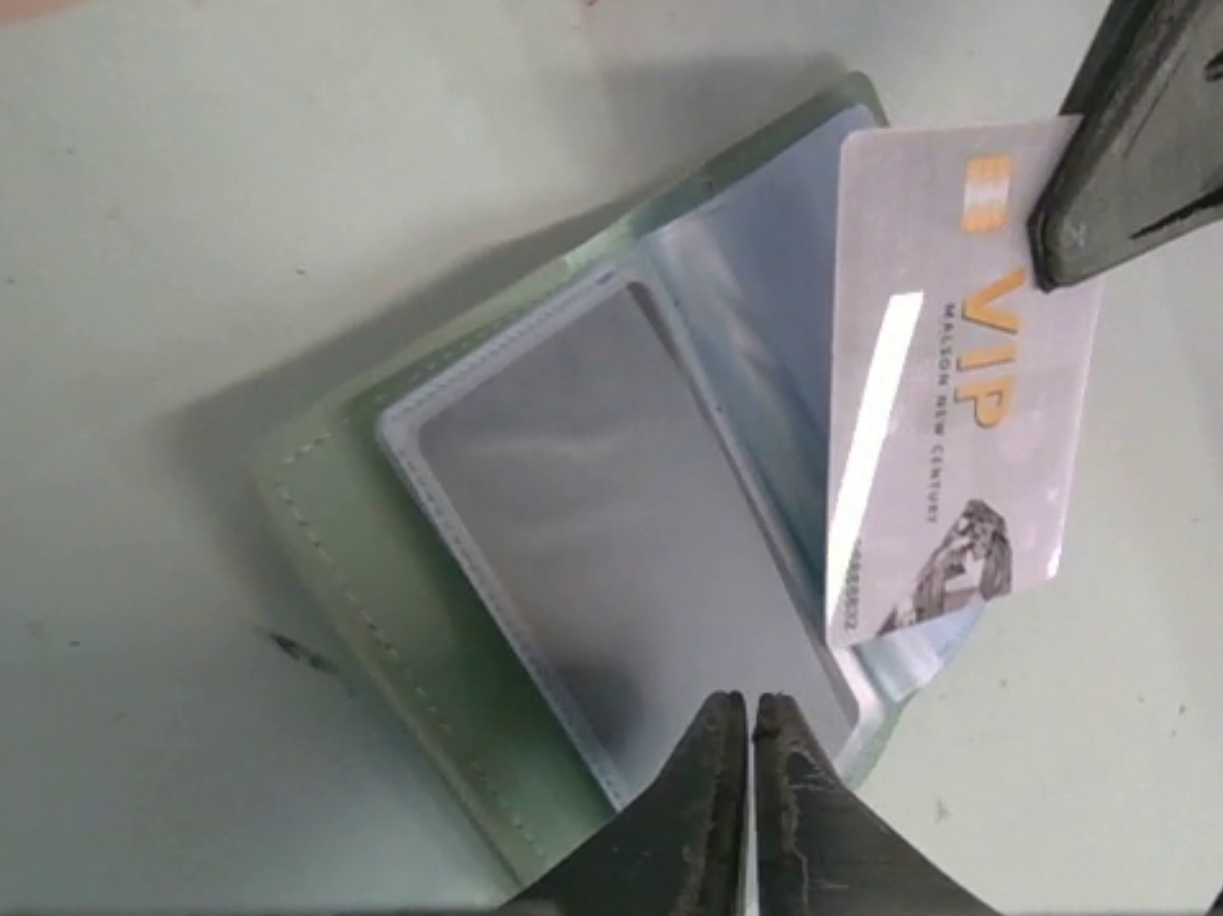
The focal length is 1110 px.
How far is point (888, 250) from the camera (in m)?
0.16
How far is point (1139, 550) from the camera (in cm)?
30.1
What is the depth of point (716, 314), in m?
0.18
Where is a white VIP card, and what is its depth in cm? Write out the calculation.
Location: (962, 342)
Edge pixels: (957, 610), (971, 128)
Size in pixels = √((971 − 957)² + (610 − 128)²) = 482 px
Physical size ≈ 8.4 cm
Depth = focal length × physical size ÷ size in pixels = 1110 × 8.4 ÷ 482 = 19.3 cm
